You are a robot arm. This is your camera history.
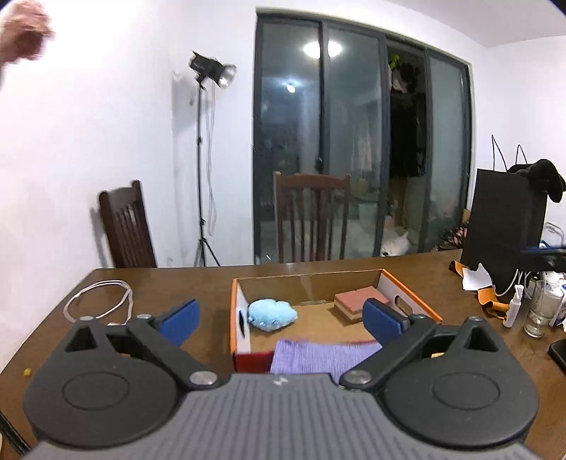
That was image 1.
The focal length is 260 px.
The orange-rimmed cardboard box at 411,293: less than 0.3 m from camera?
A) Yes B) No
B
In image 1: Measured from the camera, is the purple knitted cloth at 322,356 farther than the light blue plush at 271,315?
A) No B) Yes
A
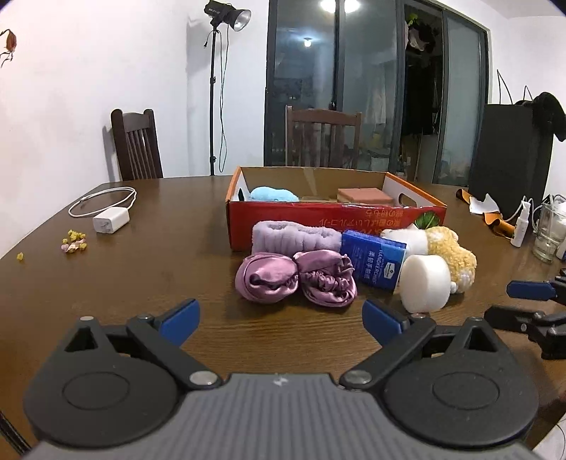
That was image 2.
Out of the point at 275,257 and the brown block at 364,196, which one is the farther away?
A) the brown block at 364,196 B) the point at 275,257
A
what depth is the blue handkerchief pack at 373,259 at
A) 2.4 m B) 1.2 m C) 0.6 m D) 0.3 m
D
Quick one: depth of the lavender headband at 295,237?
0.3 m
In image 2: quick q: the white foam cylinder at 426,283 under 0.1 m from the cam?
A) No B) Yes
A
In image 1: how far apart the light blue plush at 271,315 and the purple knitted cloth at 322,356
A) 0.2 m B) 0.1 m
A
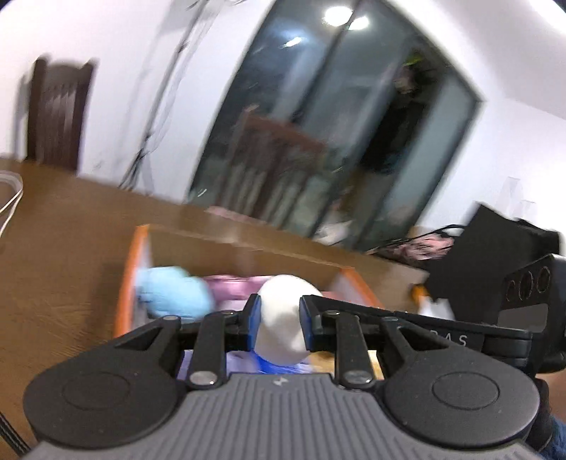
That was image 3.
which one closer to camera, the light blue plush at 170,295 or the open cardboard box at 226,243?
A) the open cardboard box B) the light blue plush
B
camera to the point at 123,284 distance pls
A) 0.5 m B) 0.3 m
B
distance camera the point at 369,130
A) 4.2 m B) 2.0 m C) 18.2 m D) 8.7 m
B
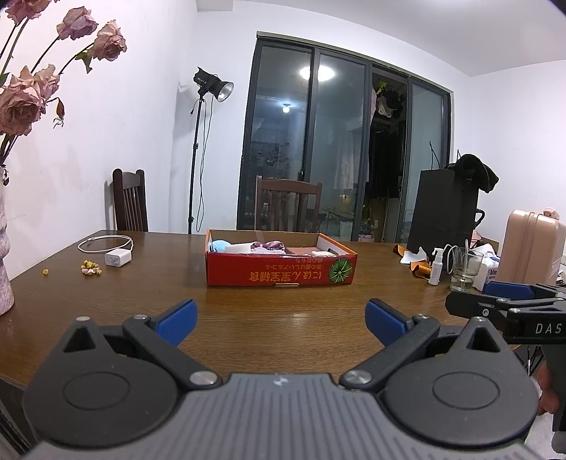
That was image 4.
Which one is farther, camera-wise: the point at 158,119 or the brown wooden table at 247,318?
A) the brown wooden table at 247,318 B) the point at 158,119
B
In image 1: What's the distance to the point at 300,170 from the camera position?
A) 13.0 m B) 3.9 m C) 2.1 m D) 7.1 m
C
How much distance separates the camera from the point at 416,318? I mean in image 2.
0.1 m
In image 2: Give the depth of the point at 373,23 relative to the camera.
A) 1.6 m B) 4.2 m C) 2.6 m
A
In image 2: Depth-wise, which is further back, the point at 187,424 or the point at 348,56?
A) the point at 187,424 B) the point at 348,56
B
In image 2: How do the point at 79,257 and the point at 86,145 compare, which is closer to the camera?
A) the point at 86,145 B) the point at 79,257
B
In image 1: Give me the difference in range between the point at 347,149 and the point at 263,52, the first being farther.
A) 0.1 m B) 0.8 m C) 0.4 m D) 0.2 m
C
